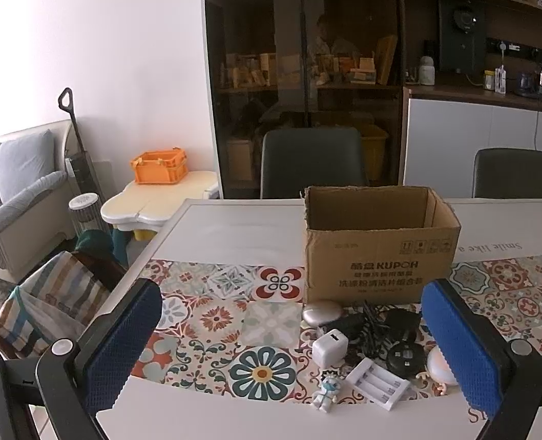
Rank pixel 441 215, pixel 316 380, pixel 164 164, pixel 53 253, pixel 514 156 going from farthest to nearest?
pixel 53 253, pixel 164 164, pixel 514 156, pixel 441 215, pixel 316 380

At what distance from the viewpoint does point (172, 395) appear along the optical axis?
0.370 meters

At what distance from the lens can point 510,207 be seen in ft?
2.337

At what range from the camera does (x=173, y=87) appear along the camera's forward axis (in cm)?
165.4

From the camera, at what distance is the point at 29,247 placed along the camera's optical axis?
1553mm

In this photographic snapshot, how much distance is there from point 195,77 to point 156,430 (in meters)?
1.697

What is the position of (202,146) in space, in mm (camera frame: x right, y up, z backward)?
(-411, 429, -1795)

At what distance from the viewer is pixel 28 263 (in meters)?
1.555

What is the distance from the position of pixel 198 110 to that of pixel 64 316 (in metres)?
1.451

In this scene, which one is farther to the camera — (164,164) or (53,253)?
(53,253)

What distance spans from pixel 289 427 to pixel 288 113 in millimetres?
1260

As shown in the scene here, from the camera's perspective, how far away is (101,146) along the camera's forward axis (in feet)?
6.225

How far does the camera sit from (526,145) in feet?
3.409

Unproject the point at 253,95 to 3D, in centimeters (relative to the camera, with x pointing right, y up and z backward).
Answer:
(-8.2, 55.8, -133.6)

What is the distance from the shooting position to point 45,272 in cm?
50.2

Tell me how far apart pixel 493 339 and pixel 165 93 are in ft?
6.264

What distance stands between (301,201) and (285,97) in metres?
0.676

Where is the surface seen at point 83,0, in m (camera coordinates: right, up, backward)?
(-1.290, 1.401, -1.426)

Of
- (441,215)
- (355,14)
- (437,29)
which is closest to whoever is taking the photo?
(441,215)

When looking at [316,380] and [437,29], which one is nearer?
[316,380]

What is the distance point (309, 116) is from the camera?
52.57 inches

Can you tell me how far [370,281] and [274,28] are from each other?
1151mm
